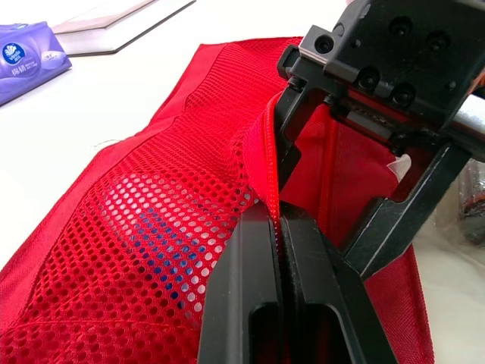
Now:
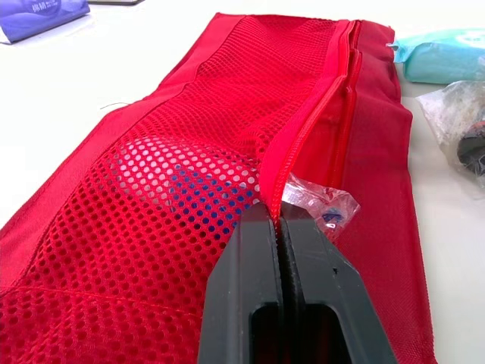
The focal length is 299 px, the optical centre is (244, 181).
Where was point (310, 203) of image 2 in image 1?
hidden
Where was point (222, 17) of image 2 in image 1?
[206, 47]
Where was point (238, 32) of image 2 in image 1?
[221, 60]
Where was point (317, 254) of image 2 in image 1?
on the gripper
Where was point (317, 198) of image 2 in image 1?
hidden
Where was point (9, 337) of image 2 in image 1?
out of view
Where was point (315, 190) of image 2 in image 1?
hidden
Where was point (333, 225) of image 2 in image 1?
hidden
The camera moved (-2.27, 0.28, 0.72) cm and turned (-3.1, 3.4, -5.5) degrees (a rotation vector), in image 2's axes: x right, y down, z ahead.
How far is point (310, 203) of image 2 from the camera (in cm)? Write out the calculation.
Same point in image 1: hidden, so can't triangulate
Depth: about 11.7 cm
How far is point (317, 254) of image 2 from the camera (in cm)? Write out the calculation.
Same point in image 1: it moves with the camera, so can't triangulate
Depth: about 6.5 cm
